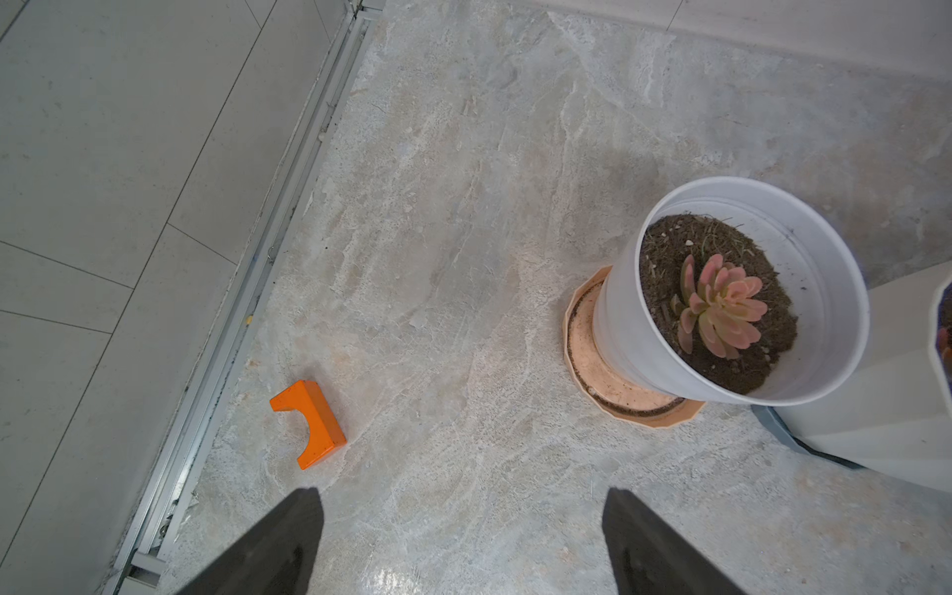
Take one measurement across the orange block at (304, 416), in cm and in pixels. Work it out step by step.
Physical size ≈ 5.8 cm
Opposite edges: (289, 386), (324, 456)
Size in pixels = √((324 - 289)² + (456 - 386)²) = 78 px
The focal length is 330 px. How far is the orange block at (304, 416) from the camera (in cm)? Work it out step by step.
Depth = focal length × physical size / size in pixels = 330 × 5.8 / 78 = 24.5 cm
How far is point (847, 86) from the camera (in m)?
0.369
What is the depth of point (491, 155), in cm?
35.4
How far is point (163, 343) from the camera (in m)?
0.303
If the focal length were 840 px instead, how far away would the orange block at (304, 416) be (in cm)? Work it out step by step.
Depth = focal length × physical size / size in pixels = 840 × 5.8 / 78 = 62.5 cm
